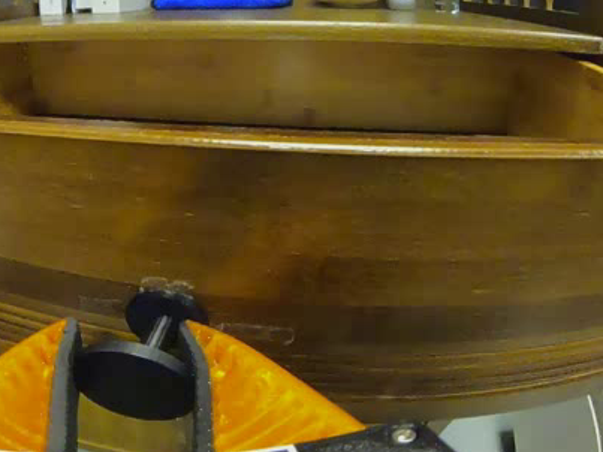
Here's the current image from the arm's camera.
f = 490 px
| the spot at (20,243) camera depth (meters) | 0.15 |
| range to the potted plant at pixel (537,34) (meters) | Potted plant not visible. |
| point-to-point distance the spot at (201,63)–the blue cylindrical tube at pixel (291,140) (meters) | No blue cylindrical tube in view. |
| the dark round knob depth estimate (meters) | 0.12 |
